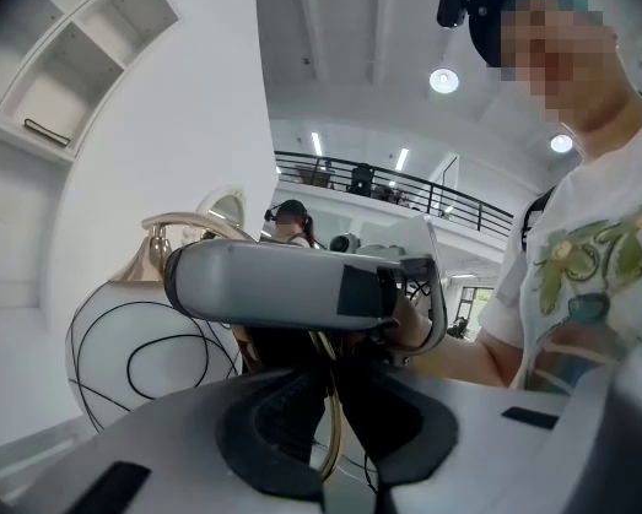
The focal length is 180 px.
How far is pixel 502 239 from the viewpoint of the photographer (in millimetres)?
3450

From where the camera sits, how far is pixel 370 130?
4.29 metres

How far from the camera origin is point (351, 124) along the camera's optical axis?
4.29 m

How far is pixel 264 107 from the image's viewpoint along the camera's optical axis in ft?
4.55

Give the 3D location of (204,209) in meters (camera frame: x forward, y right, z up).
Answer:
(1.109, -0.769, 0.321)

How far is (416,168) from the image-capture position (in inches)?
185.83

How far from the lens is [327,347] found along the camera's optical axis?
0.10 meters

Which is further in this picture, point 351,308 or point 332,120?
point 332,120

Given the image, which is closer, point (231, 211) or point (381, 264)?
point (381, 264)

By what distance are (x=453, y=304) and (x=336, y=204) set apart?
632.9 centimetres

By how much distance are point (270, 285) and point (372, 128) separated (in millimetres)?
5529

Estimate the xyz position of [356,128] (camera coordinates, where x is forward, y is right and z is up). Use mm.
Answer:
(4340, 902, 3435)

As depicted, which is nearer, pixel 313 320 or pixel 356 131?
pixel 313 320

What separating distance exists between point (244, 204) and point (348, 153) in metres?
4.55

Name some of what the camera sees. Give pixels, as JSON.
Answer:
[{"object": "white globe", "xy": [135, 347]}, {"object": "thin gold stem", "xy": [335, 431]}]

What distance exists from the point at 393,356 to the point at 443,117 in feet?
18.69

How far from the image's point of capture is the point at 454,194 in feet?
12.23

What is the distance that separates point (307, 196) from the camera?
3908mm
